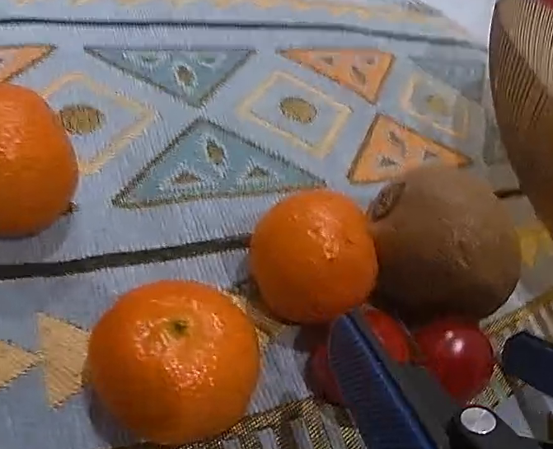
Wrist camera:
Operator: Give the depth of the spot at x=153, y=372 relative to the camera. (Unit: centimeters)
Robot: Depth: 10.7 cm.
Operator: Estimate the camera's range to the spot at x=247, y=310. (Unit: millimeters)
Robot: I'd say 158 mm.
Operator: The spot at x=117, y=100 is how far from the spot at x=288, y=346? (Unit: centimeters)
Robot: 11.7 cm
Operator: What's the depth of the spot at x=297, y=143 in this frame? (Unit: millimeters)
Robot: The camera is 217 mm from the spot at x=297, y=143.
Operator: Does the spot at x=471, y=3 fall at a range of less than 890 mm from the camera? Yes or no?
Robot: yes
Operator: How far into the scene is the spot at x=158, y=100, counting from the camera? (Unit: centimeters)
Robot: Somewhere near 20.2 cm.
